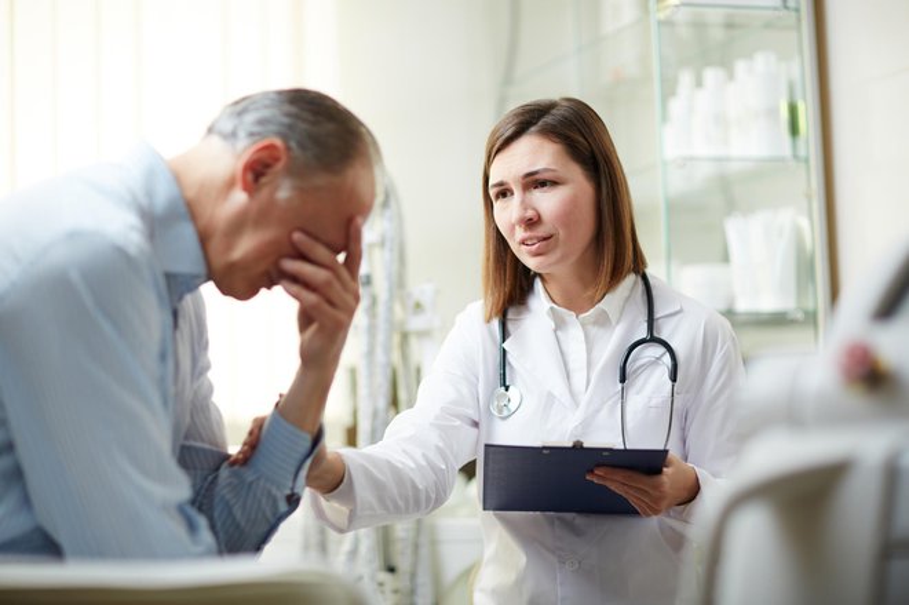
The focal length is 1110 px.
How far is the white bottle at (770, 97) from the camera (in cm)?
307.4
